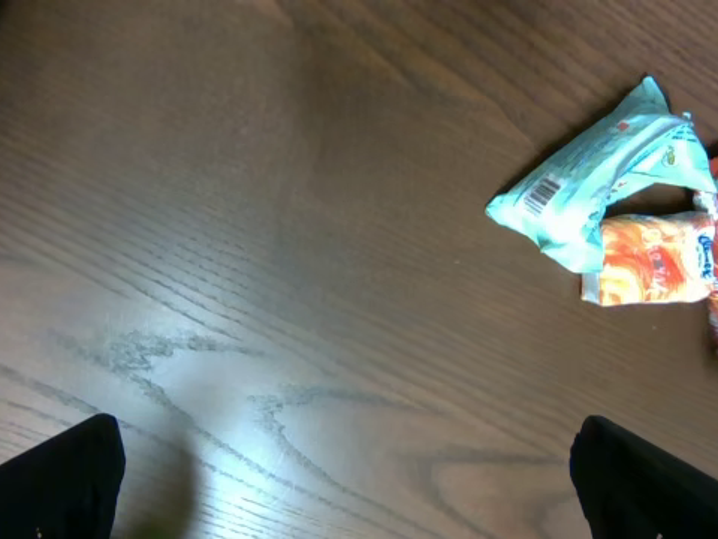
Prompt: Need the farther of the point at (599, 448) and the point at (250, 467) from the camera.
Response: The point at (250, 467), by depth.

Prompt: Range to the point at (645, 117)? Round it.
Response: 28 cm or so.

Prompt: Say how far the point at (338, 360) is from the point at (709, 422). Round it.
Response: Around 28 cm, point to point.

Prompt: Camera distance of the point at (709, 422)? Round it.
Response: I'd estimate 36 cm.

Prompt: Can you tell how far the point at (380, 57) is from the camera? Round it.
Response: The point at (380, 57) sits about 28 cm away.

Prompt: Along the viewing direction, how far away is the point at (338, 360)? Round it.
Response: 31 cm, roughly.

